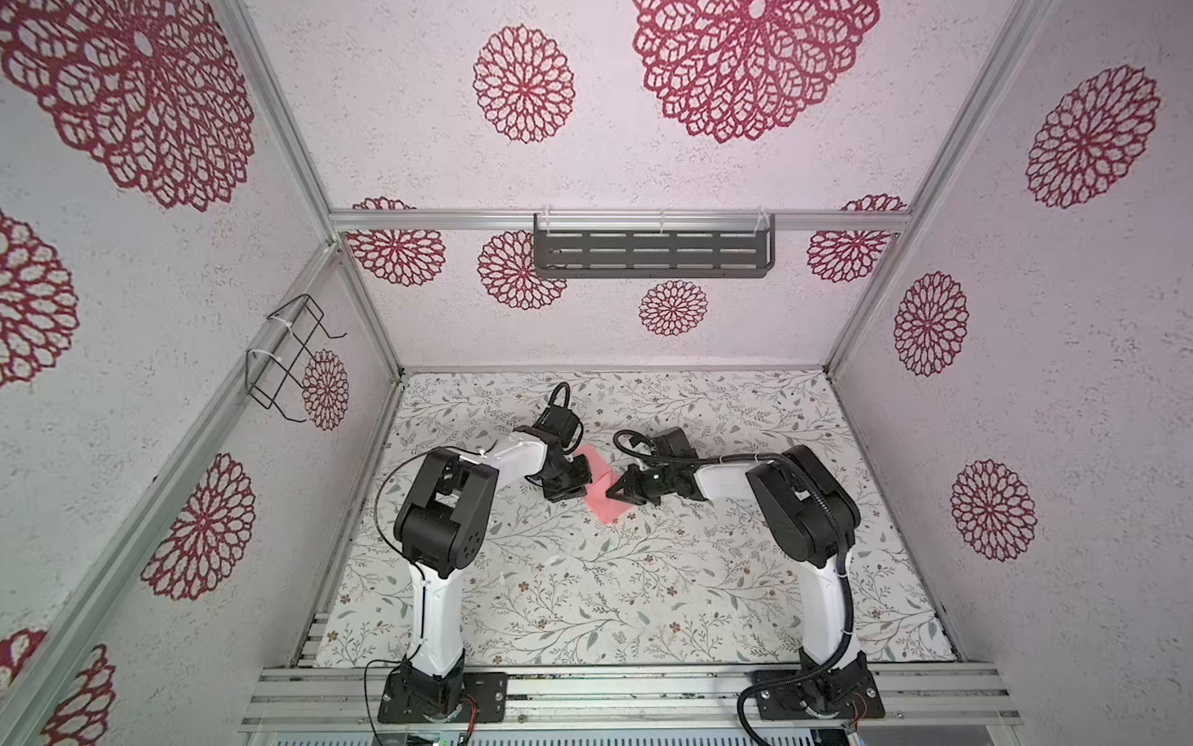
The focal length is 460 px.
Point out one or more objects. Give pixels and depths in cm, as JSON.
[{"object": "aluminium front rail", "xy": [285, 697], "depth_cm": 76.6}]
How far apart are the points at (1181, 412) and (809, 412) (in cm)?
63.8
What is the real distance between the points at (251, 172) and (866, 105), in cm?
104.5
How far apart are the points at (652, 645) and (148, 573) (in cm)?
73.0
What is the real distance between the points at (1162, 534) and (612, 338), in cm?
98.2
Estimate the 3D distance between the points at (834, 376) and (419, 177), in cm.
112.8
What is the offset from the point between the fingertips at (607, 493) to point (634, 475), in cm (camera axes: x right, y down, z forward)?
4.9, -5.0, -8.3
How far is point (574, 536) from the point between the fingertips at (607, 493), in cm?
12.0
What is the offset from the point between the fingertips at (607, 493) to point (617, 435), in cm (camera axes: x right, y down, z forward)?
1.7, -13.0, -8.5
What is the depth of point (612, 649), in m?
0.81
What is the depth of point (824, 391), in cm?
119.1
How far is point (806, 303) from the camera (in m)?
1.14
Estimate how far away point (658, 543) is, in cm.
93.1
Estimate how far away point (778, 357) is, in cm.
126.8
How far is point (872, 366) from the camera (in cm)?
116.7
